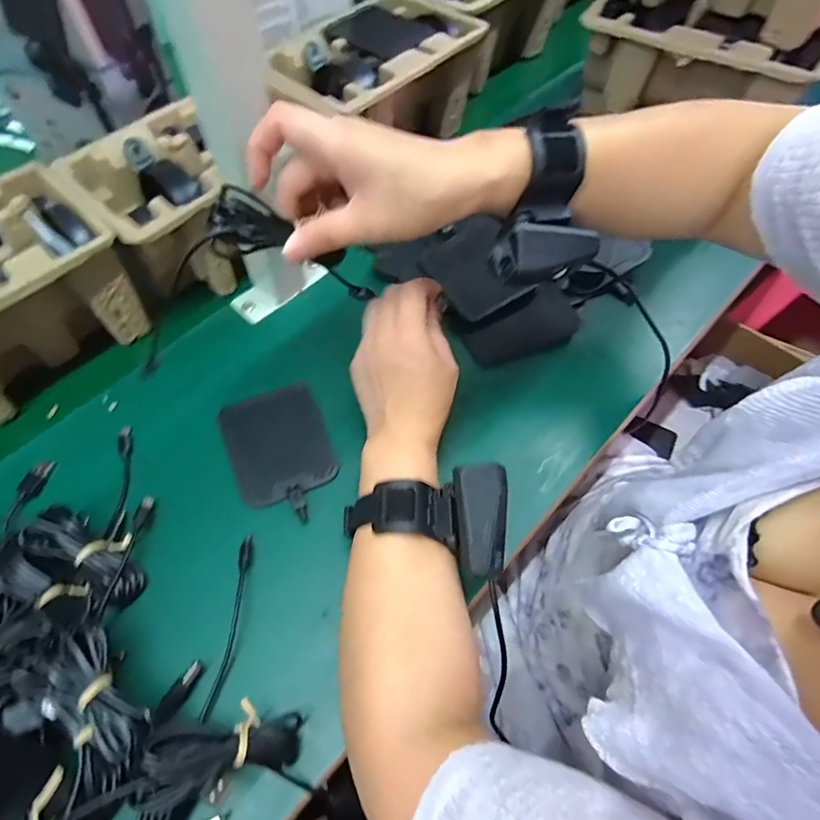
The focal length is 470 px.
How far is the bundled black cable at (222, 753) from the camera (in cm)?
26.4
